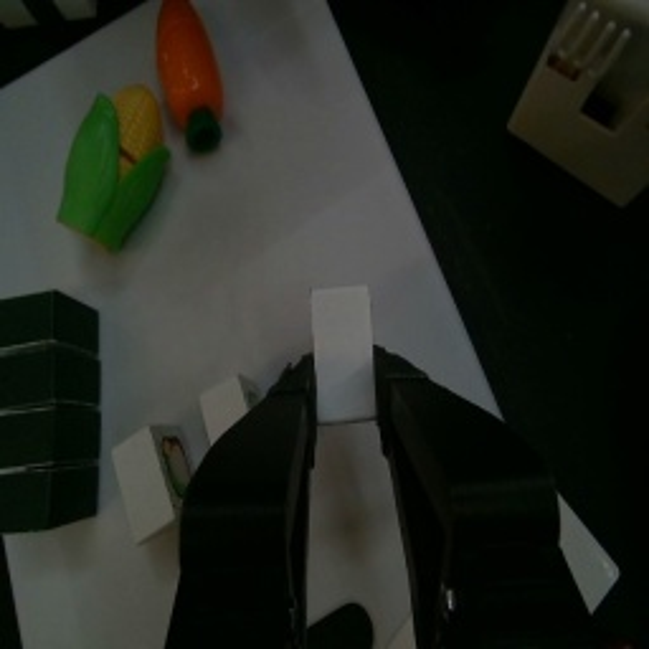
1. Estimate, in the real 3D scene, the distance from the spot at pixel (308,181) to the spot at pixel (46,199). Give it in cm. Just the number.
17.3
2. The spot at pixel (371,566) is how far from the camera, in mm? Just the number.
198
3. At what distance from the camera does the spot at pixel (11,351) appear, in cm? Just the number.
20.1
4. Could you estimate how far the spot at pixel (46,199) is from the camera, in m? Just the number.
0.258
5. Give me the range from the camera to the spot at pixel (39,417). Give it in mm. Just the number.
195
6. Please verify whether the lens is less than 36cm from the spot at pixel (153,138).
Yes.
